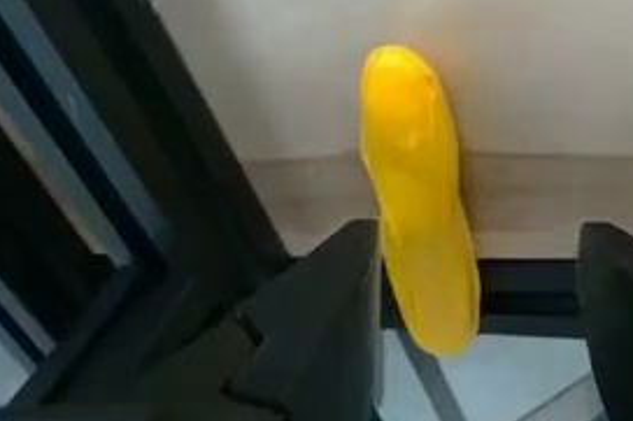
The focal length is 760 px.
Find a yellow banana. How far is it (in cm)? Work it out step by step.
Location: (422, 198)
Edges: (379, 207), (464, 192)
Apparent size = √((464 - 379)² + (207 - 192)²) = 86 px
Physical size ≈ 1.4 cm
Distance = focal length × physical size / apparent size = 760 × 1.4 / 86 = 12.4 cm
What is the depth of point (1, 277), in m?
0.158
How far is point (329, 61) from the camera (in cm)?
12.3
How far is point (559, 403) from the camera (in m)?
0.109
